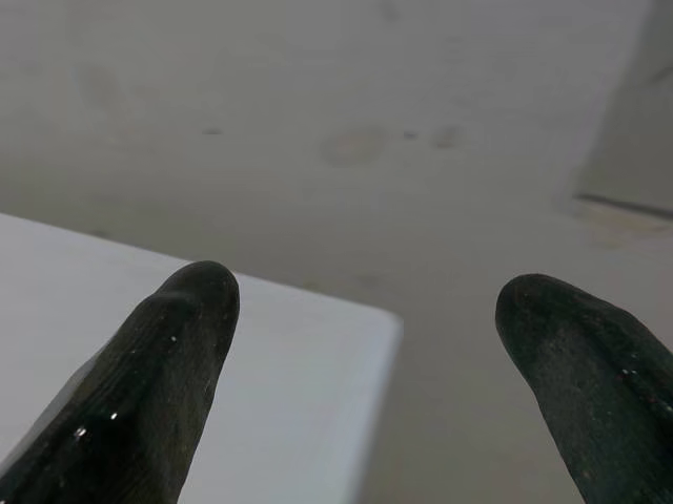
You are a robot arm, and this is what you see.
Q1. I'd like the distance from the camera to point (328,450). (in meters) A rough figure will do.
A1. About 0.26 m.

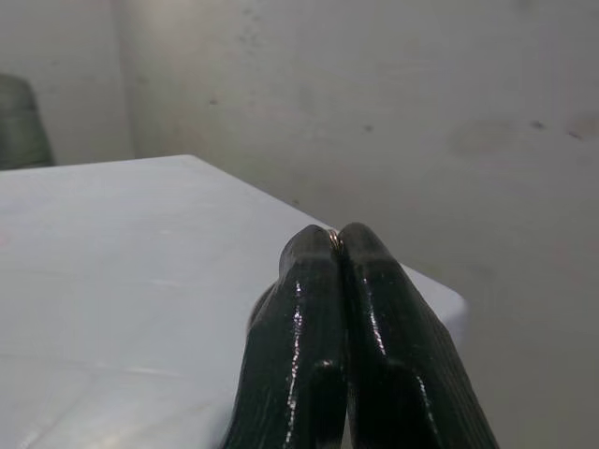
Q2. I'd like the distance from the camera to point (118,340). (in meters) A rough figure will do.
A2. About 0.29 m.

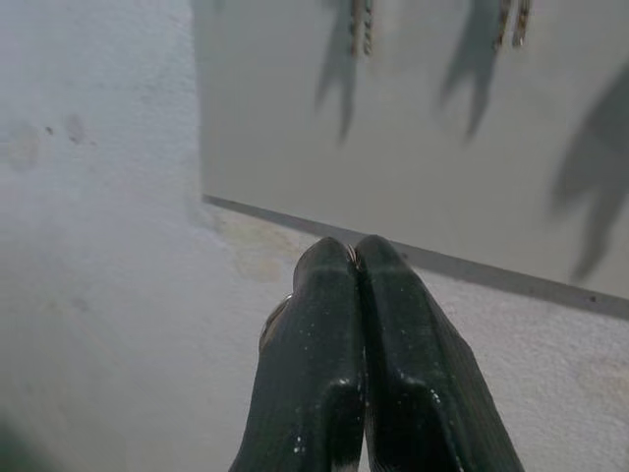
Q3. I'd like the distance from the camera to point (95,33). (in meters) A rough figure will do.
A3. About 0.28 m.

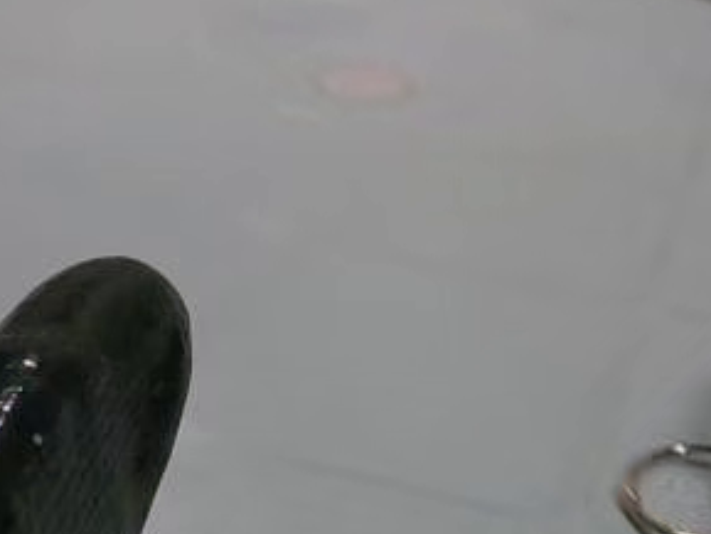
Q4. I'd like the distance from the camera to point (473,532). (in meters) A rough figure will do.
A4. About 0.22 m.

